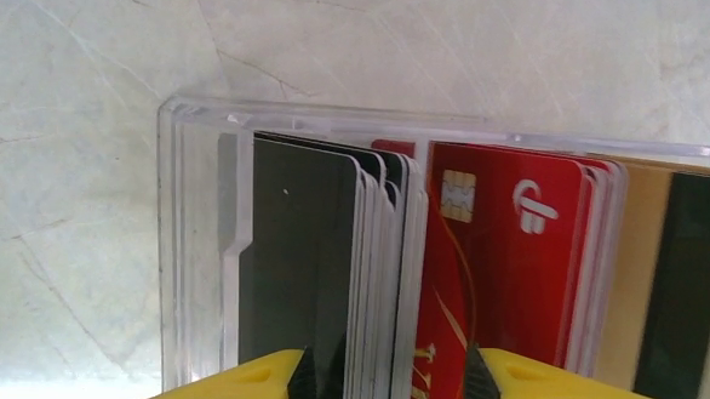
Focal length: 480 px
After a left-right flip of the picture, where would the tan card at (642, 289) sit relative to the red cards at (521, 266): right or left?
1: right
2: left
2
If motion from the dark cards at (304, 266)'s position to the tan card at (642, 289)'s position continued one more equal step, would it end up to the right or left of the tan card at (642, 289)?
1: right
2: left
1
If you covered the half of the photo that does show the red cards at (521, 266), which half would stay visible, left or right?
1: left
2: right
1
